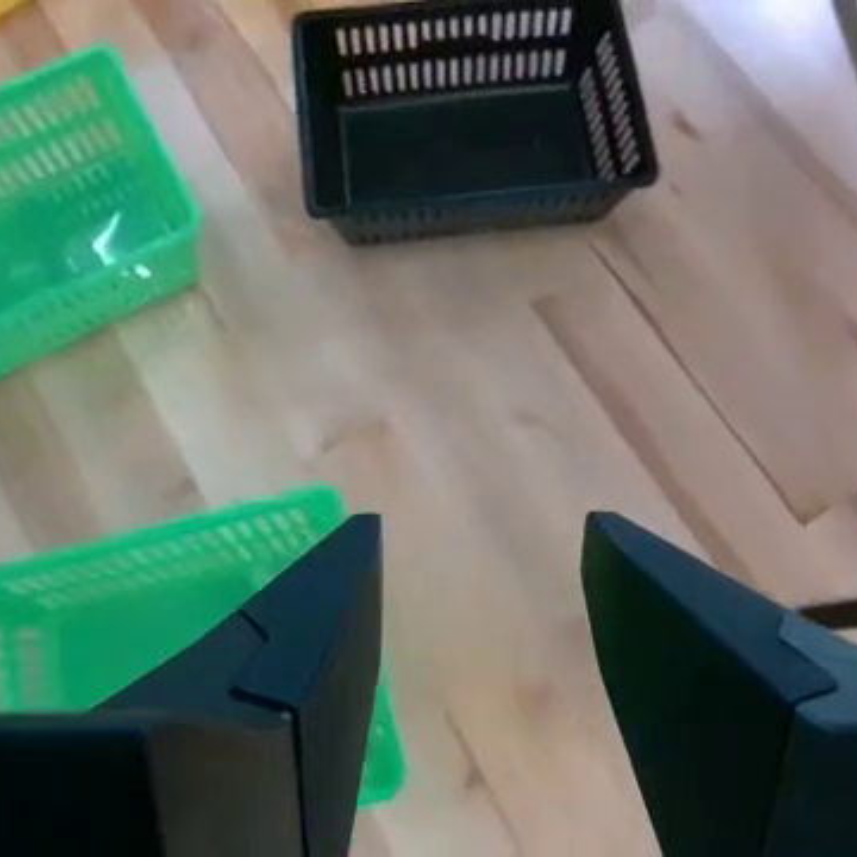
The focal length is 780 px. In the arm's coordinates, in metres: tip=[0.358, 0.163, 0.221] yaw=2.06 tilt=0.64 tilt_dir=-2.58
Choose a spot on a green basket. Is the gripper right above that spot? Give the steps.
Green basket: pixel (1, 224)
Where the gripper would land: (484, 624)
Error right in the image ~ -0.240 m
Error up in the image ~ 0.196 m
Image right, in the arm's axes = (cos(yaw), sin(yaw)) = (cos(2.06), sin(2.06)) = (-0.470, 0.883)
Image up, in the arm's axes = (-sin(yaw), cos(yaw)) = (-0.883, -0.470)
Move = error right * image right + error up * image up = -0.240 * (-0.470, 0.883) + 0.196 * (-0.883, -0.470) = (-0.060, -0.304) m
New position = tip + move = (0.358, 0.163) + (-0.060, -0.304) = (0.298, -0.141) m
Distance to move = sqrt((-0.060)**2 + (-0.304)**2) = 0.310 m
Lined up (within 0.02 m)? 0.310 >= 0.02, so no
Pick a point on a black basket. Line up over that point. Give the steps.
Black basket: pixel (467, 98)
Where the gripper would land: (484, 624)
Error right in the image ~ -0.003 m
Error up in the image ~ 0.270 m
Image right, in the arm's axes = (cos(yaw), sin(yaw)) = (cos(2.06), sin(2.06)) = (-0.470, 0.883)
Image up, in the arm's axes = (-sin(yaw), cos(yaw)) = (-0.883, -0.470)
Move = error right * image right + error up * image up = -0.003 * (-0.470, 0.883) + 0.270 * (-0.883, -0.470) = (-0.237, -0.130) m
New position = tip + move = (0.358, 0.163) + (-0.237, -0.130) = (0.121, 0.033) m
Distance to move = sqrt((-0.237)**2 + (-0.130)**2) = 0.270 m
Lined up already (within 0.02 m)? 0.270 >= 0.02, so no
